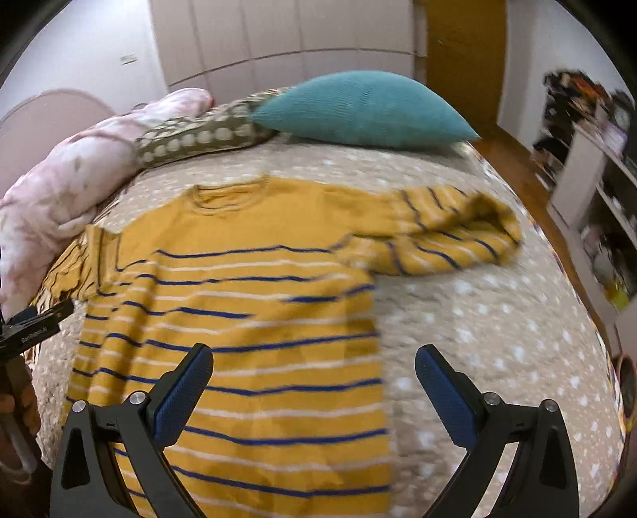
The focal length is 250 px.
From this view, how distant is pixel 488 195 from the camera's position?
212 millimetres

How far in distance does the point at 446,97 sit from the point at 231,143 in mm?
2655

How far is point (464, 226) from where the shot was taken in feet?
0.811

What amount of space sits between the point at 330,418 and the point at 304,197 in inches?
10.66

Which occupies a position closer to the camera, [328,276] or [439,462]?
[439,462]

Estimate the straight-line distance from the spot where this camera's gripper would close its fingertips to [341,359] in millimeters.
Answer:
67

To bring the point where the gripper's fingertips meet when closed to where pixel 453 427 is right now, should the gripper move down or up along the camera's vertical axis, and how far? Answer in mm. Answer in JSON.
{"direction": "down", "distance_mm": 20}

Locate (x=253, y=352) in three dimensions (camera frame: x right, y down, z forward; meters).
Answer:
(-0.051, 0.066, 0.194)

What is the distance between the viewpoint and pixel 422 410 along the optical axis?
15.7 cm

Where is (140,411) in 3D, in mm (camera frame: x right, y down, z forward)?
(-57, 45, 55)

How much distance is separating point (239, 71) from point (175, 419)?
2309mm

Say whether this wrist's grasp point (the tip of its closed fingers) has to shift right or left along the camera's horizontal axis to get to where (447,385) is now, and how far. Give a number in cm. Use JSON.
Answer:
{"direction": "right", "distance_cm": 5.0}

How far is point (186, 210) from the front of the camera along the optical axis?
1.141 ft

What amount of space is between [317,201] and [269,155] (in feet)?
0.720

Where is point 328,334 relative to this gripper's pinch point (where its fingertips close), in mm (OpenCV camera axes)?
(11, 13, 70)

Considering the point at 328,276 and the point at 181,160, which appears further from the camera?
the point at 181,160

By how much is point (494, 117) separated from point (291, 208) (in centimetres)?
317.5

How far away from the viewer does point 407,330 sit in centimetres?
20.3

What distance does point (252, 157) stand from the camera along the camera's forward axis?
46.2 cm

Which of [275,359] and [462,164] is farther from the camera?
[462,164]

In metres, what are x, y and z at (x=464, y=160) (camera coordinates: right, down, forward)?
(0.305, -0.231, 0.389)

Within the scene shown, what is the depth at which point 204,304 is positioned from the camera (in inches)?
9.14

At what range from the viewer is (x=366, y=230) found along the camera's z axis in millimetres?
261

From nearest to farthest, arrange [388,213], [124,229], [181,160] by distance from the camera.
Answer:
[388,213] < [124,229] < [181,160]

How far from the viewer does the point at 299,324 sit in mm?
205

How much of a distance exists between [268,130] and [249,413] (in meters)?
0.545

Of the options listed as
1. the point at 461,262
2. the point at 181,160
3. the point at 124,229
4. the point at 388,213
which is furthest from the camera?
the point at 181,160
